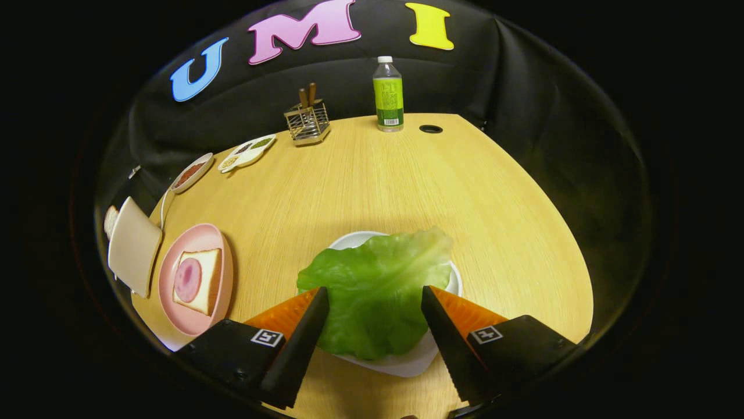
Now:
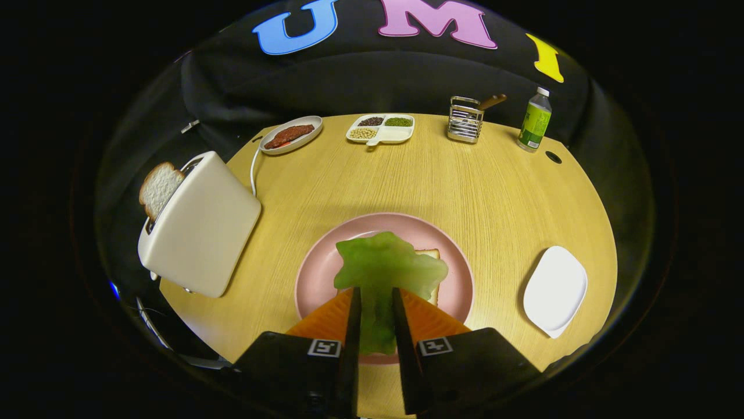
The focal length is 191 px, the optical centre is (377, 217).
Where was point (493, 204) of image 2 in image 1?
[299, 199]
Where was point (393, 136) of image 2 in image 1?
[247, 158]
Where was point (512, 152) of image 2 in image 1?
[364, 138]
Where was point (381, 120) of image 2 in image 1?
[250, 145]
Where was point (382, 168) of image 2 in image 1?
[229, 189]
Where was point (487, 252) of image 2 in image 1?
[274, 249]
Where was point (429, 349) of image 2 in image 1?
on the gripper
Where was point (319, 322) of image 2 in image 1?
on the gripper
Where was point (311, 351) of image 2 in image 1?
on the gripper
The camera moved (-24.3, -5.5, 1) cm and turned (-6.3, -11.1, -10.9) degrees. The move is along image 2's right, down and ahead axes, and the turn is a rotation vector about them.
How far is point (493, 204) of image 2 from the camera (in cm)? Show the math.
Match in image 1: (299, 199)
Lens distortion: too large to triangulate
Depth ≈ 27.2 cm
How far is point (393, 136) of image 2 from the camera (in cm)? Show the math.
Match in image 1: (247, 158)
Lens distortion: too large to triangulate
Depth ≈ 38.6 cm
